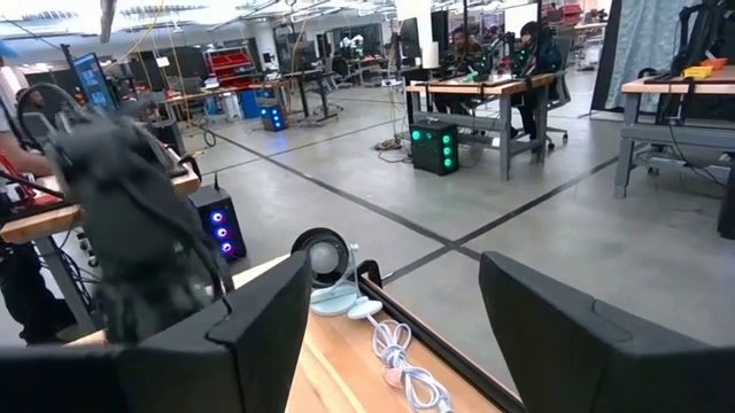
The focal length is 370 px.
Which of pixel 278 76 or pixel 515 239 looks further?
pixel 278 76

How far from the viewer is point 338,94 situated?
6.778 m

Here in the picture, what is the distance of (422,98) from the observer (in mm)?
3967

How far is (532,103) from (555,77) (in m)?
0.294

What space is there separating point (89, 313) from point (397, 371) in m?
1.854

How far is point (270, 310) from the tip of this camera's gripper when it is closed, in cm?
4.8

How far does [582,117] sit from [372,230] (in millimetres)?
3832

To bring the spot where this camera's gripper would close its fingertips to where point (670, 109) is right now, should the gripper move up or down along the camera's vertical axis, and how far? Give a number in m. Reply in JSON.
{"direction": "up", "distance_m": 0.676}

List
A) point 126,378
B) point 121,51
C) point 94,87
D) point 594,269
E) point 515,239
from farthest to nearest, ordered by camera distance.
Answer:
point 121,51
point 94,87
point 515,239
point 594,269
point 126,378

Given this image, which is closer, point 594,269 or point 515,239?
point 594,269

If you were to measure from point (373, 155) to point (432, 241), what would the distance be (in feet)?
7.420

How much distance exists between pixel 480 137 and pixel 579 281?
2.155 m

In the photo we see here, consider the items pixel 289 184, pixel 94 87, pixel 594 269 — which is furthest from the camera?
pixel 289 184

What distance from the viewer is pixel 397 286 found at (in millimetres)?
2201

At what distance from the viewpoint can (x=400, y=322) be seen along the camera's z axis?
2.240 feet

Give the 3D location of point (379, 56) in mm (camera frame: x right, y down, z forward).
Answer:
(224, -2407, 6094)

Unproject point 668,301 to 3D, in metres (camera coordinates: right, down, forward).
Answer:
(1.481, 0.477, 1.804)

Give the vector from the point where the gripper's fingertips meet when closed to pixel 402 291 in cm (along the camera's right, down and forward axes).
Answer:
(20.1, 49.1, 204.1)

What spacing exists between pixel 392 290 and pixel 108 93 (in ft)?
8.463

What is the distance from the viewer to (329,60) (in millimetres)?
5958

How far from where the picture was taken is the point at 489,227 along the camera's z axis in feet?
8.808

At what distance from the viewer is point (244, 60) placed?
229.47 inches

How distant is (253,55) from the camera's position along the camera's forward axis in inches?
231.62

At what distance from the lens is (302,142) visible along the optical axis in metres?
5.591

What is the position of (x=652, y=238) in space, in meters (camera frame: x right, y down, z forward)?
(1.781, 0.214, 2.293)

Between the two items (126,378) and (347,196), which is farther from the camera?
(347,196)

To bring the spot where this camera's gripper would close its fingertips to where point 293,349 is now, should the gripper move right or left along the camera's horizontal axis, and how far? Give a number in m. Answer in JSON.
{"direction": "left", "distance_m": 0.028}
